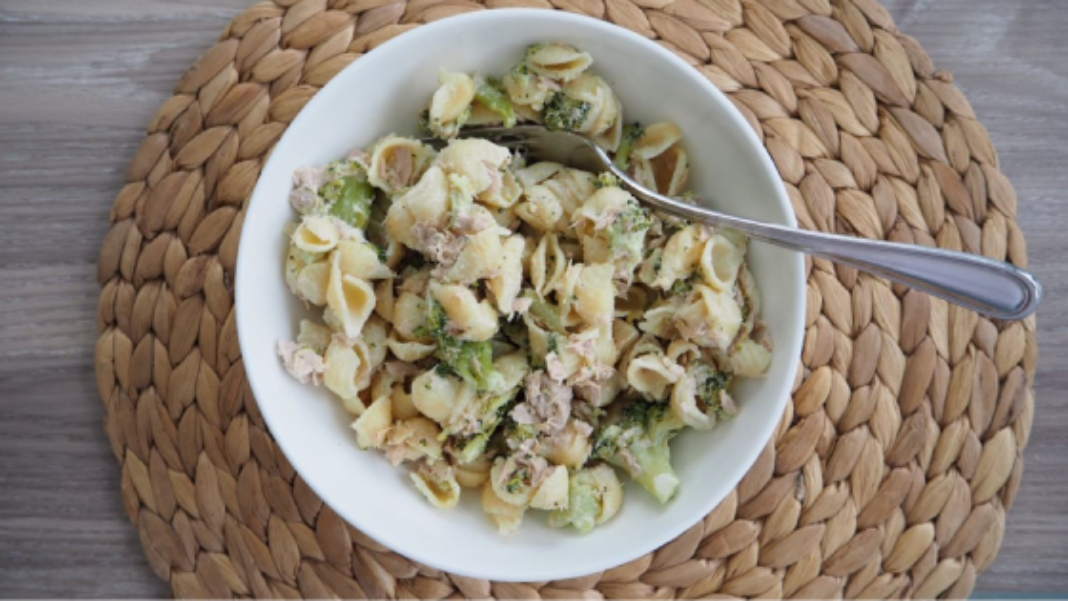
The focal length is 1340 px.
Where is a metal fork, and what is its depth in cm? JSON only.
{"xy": [853, 252], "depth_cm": 39.6}
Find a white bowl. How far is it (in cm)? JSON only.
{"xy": [397, 107], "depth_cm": 42.6}
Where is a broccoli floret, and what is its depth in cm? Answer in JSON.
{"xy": [643, 447], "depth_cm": 42.5}
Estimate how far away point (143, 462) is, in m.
0.479
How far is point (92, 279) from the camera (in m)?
0.488
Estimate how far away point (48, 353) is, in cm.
49.0
